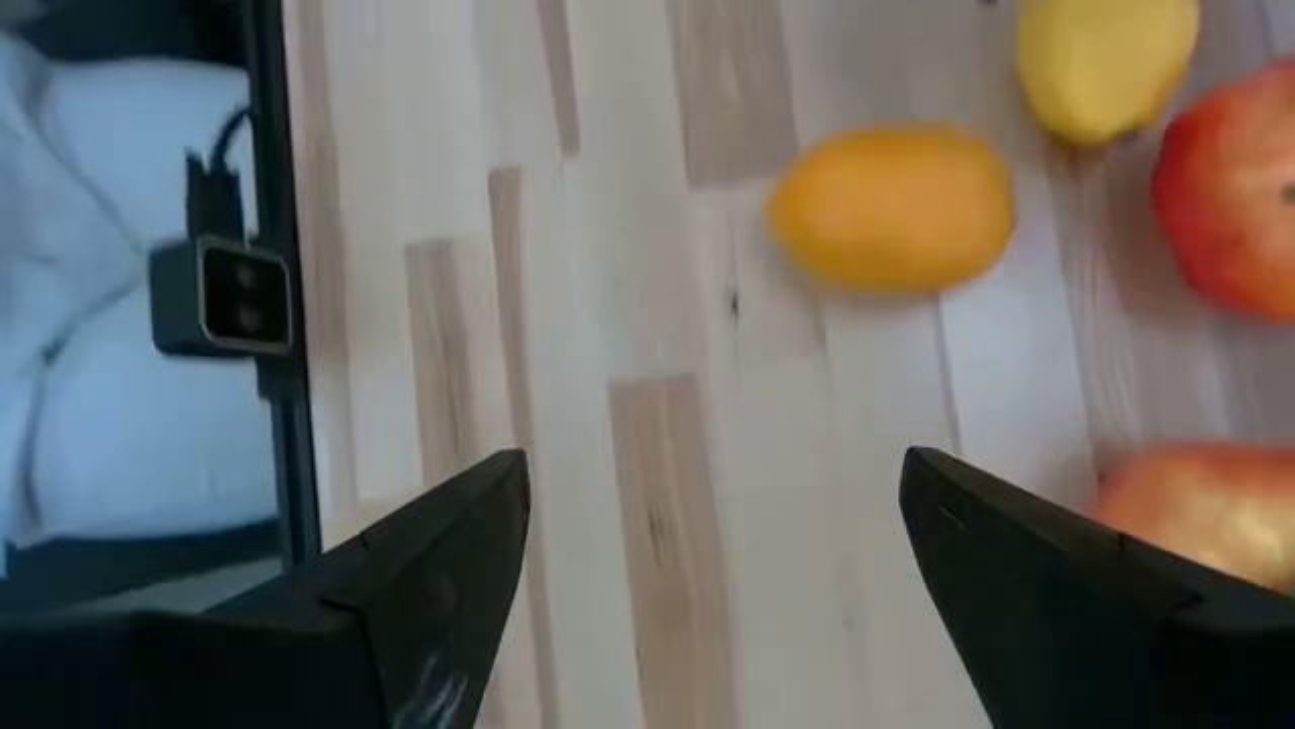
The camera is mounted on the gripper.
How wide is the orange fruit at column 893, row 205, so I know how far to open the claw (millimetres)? 52
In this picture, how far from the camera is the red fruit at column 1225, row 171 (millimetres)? 188
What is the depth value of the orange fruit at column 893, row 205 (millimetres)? 203
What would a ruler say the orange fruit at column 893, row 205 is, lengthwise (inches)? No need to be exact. 3
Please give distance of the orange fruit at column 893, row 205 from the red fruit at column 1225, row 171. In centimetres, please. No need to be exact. 9
